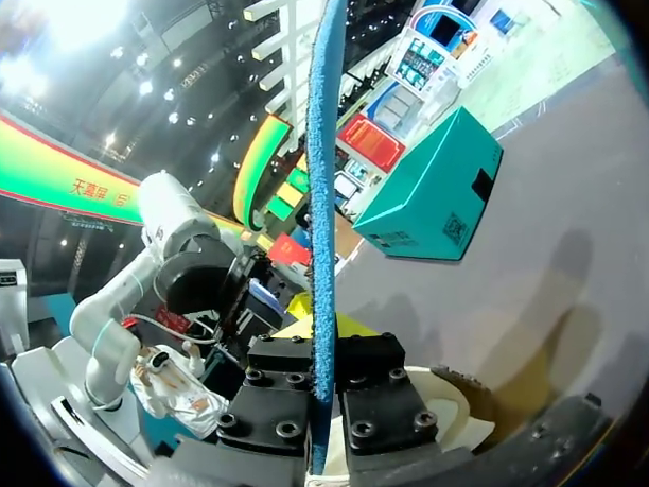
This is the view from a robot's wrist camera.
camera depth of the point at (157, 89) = 124.5 in
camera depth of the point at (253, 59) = 176.6 in
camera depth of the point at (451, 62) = 153.6 in
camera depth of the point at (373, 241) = 24.9 in
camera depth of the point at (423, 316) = 13.0 in
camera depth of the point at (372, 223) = 19.4 in
